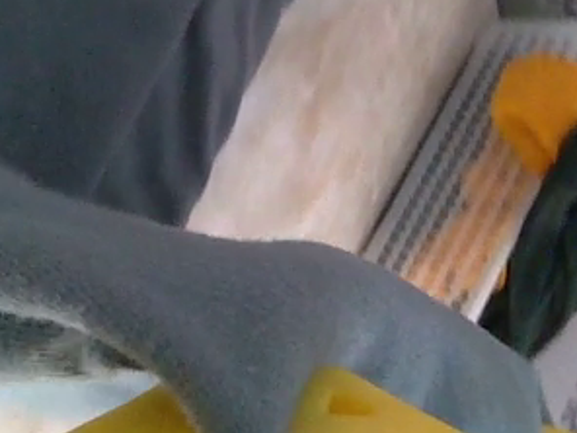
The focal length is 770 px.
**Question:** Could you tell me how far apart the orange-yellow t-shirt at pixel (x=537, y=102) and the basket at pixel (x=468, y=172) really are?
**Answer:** They're about 74mm apart.

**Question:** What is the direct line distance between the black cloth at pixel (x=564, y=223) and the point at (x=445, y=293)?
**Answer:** Looks like 98mm.

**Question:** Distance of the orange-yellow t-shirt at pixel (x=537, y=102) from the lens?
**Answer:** Looks like 553mm.

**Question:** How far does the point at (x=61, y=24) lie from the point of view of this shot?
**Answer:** It's about 255mm away.

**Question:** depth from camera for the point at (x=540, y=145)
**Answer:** Approximately 544mm.

